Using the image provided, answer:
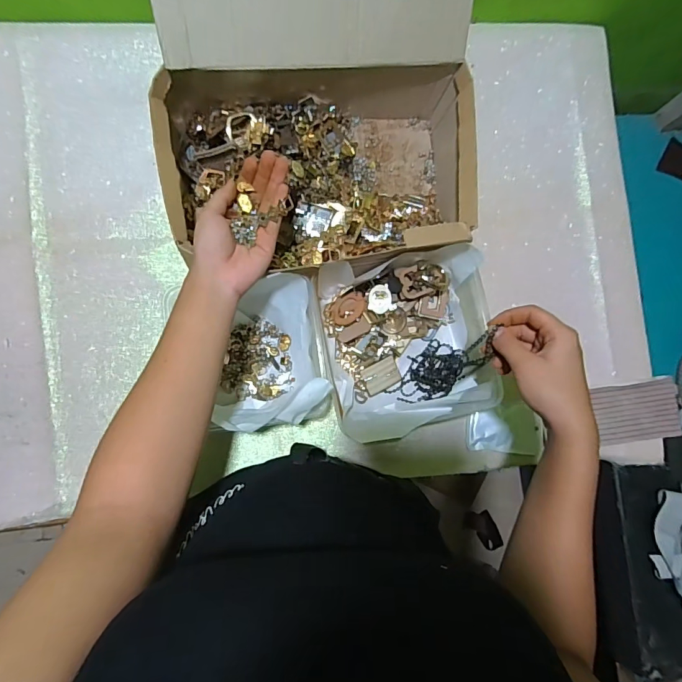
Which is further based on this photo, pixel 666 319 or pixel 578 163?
pixel 666 319

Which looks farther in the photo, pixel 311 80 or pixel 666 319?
pixel 666 319

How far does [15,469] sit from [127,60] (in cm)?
51.8

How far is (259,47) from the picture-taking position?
44.7cm

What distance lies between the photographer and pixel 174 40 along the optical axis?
16.76 inches

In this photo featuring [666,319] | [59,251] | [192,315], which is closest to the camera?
[192,315]

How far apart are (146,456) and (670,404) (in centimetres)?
62.7

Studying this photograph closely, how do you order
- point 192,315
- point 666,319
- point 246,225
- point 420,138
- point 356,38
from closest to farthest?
1. point 192,315
2. point 246,225
3. point 356,38
4. point 420,138
5. point 666,319

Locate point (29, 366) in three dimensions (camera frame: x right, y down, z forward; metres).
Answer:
(-0.365, 0.032, 0.486)

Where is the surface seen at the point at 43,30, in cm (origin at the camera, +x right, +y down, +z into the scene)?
(-36.8, -38.2, 53.9)

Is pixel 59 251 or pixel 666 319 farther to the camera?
pixel 666 319

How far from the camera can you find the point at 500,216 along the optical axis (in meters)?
0.588

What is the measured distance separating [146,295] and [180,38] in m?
0.266

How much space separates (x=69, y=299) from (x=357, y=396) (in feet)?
1.198

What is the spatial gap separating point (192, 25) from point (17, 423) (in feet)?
1.530

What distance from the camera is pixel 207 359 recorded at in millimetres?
359

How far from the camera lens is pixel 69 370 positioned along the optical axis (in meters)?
0.488

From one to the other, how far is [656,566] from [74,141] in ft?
3.459

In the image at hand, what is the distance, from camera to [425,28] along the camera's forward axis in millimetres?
457

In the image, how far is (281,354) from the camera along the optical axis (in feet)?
1.685

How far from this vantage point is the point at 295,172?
1.653 feet

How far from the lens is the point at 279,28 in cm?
44.3

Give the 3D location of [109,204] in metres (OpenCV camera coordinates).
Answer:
(-0.285, -0.166, 0.522)
